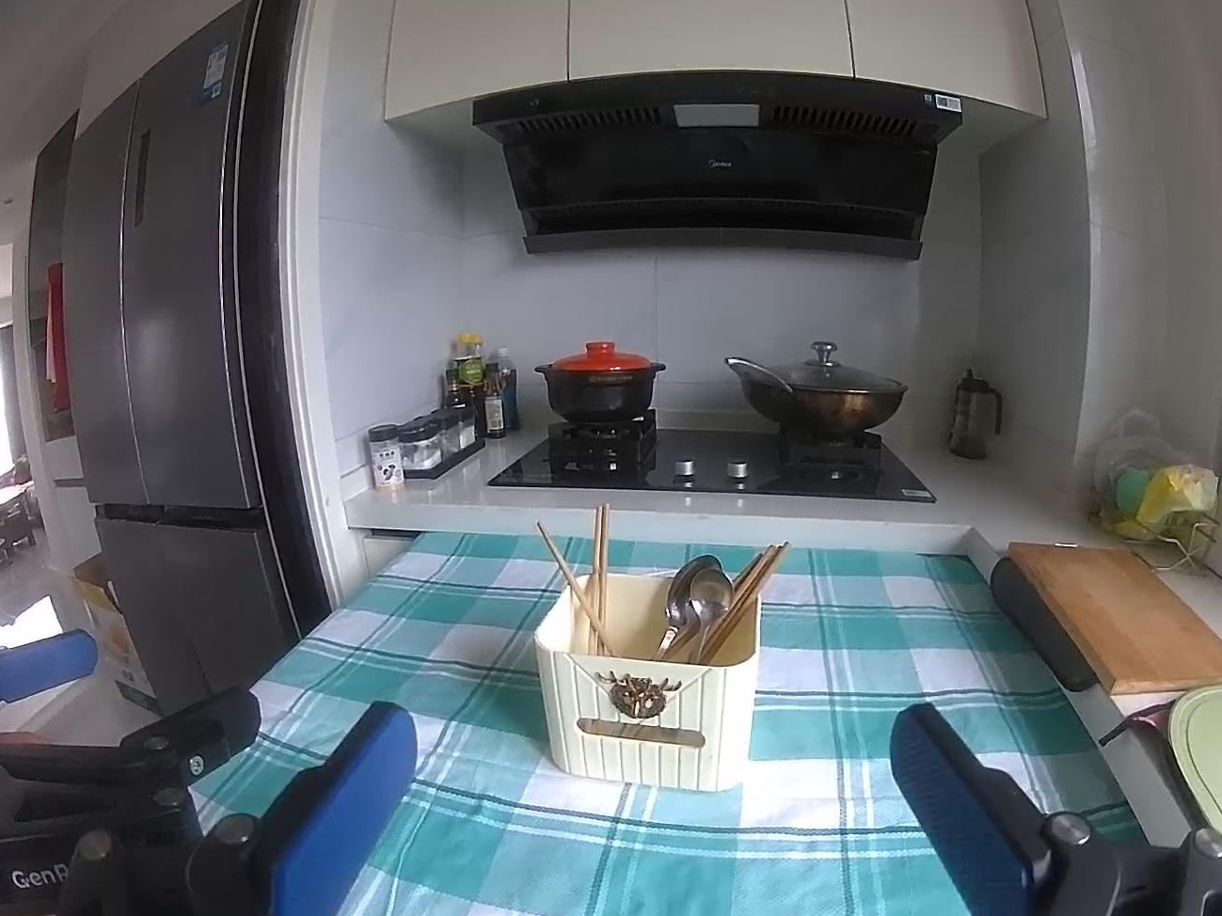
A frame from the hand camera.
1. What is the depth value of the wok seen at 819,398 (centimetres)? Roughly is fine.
92 cm.
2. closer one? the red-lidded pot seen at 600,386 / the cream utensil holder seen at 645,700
The cream utensil holder is closest.
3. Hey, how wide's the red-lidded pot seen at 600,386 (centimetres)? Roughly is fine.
21 cm wide.
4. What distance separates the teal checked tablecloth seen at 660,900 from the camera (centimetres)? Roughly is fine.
It's roughly 33 cm from the lens.
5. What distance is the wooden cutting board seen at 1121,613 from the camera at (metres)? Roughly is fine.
That's 0.48 m.
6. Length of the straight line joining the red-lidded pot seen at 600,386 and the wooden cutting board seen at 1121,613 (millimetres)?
899 mm
